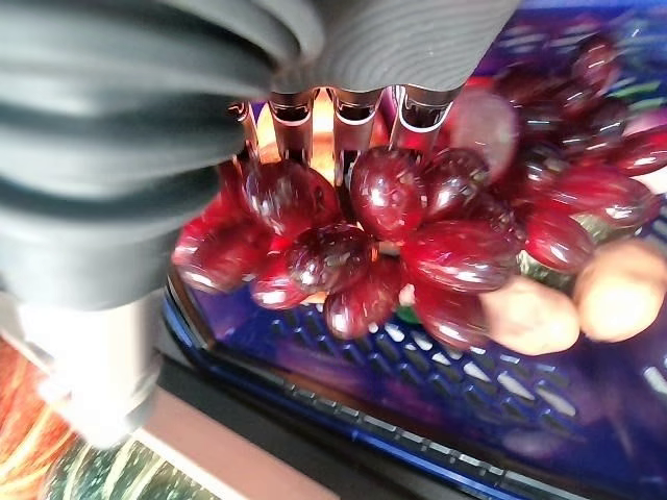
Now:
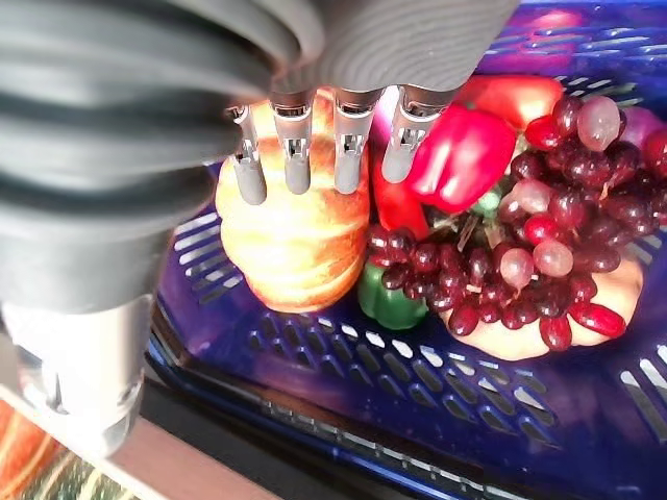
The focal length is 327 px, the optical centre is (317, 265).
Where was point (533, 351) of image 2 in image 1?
[555, 346]
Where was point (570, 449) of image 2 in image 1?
[592, 443]
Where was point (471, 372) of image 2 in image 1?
[491, 365]
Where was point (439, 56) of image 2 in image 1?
on the gripper
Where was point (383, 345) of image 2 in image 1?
[402, 337]
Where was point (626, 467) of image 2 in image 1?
[649, 460]
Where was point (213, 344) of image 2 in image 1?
[237, 330]
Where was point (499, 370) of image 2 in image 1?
[521, 364]
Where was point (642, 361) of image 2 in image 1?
[665, 359]
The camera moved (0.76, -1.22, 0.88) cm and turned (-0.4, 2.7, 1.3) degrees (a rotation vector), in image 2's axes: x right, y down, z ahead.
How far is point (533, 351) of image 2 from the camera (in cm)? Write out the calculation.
In image 1: (555, 346)
Lens distortion: small
Without the rotation = (555, 346) rotated by (0.4, -2.7, -1.3) degrees = (534, 336)
Shift in y = 336 − 351 = -15 px
Pixels from centre = 336 − 265 = 71 px
Depth = (focal length × move down − pixels from centre × move ahead) ÷ shift = (327 × (-1.22) − 71 × 0.88) ÷ (-15) = (-398.94 − 62.48) ÷ (-15) = -461.42 ÷ (-15) = 30.8 cm
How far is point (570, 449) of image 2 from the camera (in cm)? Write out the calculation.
In image 1: (592, 443)
Lens distortion: small
Without the rotation = (592, 443) rotated by (0.4, -2.7, -1.3) degrees = (569, 428)
Shift in y = 428 − 449 = -21 px
Pixels from centre = 428 − 265 = 163 px
Depth = (focal length × move down − pixels from centre × move ahead) ÷ shift = (327 × (-1.22) − 163 × 0.88) ÷ (-21) = (-398.94 − 143.44) ÷ (-21) = -542.38 ÷ (-21) = 25.8 cm
